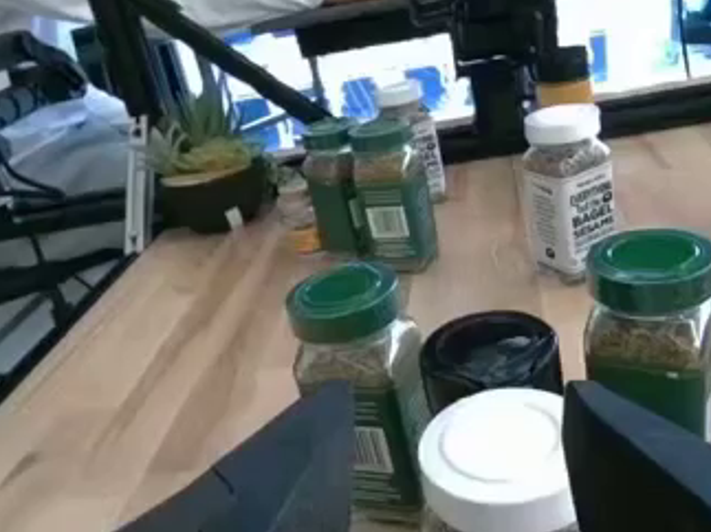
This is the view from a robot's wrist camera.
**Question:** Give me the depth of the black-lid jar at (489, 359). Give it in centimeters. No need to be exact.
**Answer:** It's 22 cm away.

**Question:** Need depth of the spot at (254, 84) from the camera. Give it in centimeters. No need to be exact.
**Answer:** The camera is 73 cm from the spot at (254, 84).

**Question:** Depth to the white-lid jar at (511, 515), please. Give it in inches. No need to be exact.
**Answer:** 6 in.

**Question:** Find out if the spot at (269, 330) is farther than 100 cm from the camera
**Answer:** No

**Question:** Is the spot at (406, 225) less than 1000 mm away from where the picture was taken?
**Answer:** Yes

